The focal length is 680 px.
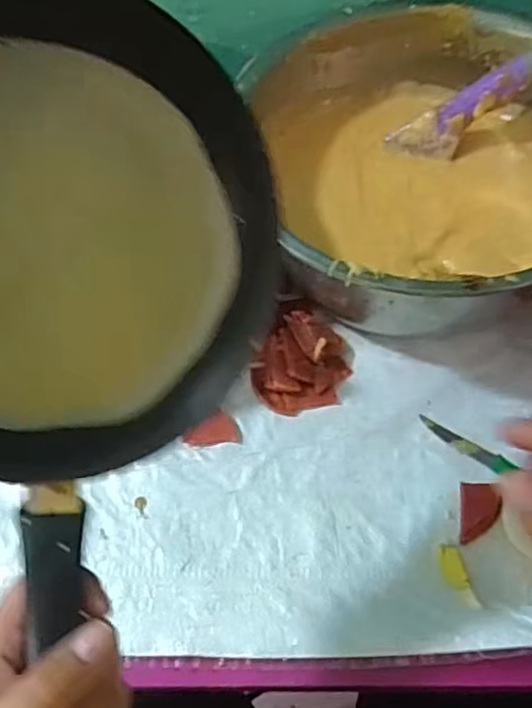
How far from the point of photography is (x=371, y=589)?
45.3 cm

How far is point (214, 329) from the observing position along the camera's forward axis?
1.150 feet

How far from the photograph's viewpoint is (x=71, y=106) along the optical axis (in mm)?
320

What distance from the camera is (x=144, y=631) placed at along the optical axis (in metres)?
0.44

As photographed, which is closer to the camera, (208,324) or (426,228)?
(208,324)

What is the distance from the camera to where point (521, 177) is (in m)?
0.60

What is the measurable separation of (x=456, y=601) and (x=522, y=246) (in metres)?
0.28

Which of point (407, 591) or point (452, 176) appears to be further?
point (452, 176)

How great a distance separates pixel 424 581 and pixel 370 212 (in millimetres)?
302

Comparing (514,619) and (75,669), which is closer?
(75,669)

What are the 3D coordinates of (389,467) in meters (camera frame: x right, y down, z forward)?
(0.093, 0.087, 0.510)

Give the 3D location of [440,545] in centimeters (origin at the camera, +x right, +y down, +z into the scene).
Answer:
(12.2, 13.6, 47.0)

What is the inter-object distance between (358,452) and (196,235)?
0.24 meters

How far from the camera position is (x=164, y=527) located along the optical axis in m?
0.49

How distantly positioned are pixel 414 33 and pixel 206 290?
40.8 cm

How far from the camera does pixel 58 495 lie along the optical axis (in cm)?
31.8

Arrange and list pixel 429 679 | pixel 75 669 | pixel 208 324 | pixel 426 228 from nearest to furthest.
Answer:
1. pixel 75 669
2. pixel 208 324
3. pixel 429 679
4. pixel 426 228

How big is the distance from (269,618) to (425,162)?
1.337ft

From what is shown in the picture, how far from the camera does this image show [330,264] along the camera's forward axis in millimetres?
461

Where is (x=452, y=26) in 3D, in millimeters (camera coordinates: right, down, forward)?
(159, -278, 624)

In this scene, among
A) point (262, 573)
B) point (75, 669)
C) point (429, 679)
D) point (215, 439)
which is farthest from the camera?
point (215, 439)

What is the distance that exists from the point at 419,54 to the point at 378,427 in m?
0.34

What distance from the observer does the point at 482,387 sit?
536 mm
